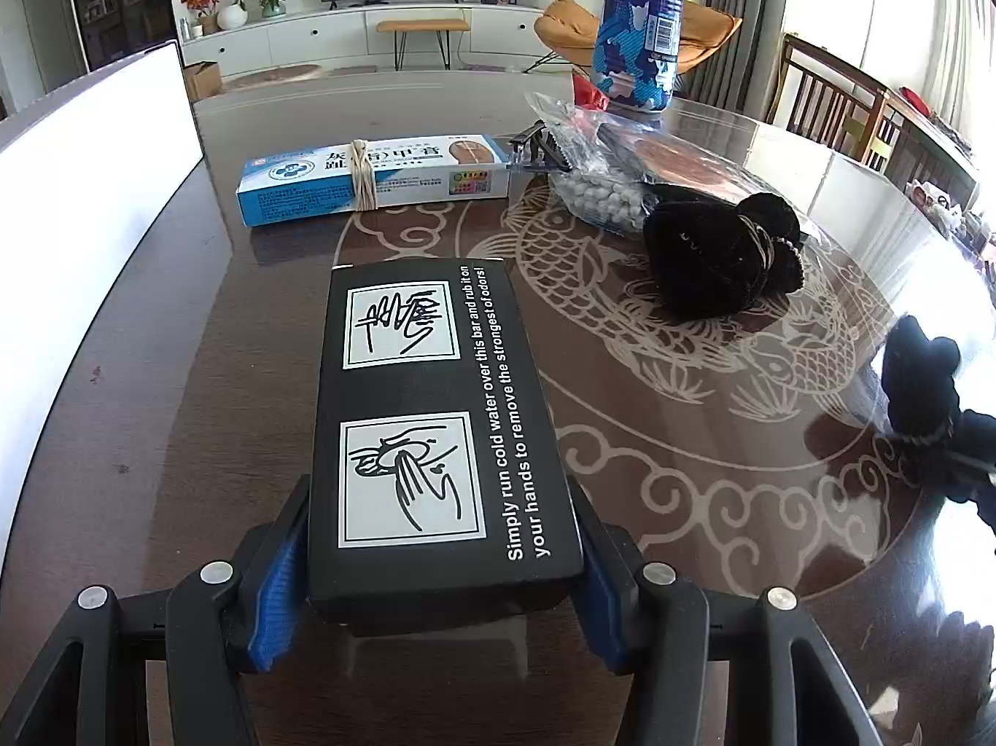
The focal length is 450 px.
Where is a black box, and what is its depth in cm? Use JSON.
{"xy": [437, 419], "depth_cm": 10.9}
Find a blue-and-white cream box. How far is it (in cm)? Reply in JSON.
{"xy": [372, 175], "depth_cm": 21.7}
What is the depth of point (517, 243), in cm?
21.6
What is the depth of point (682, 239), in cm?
17.9
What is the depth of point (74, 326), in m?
0.171
